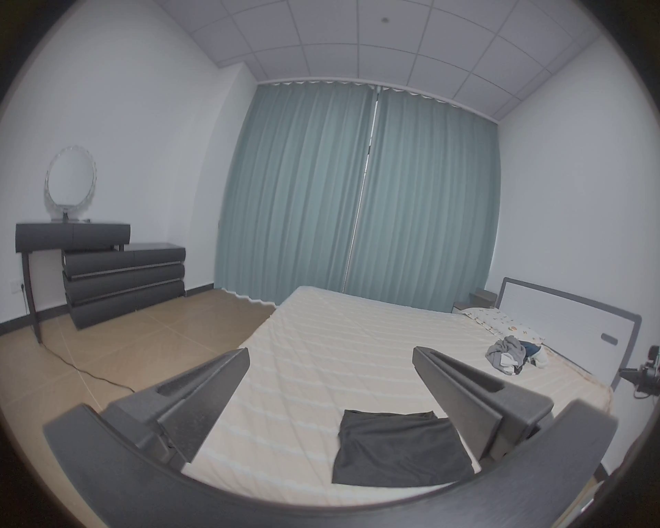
* **straight-line distance pixel <420, 195> to pixel <362, 171> (m):** 0.67
* **pixel <340, 340> to pixel <280, 354> straight line (m):** 0.30
* **pixel <225, 270> depth (from camera) (m):** 2.06
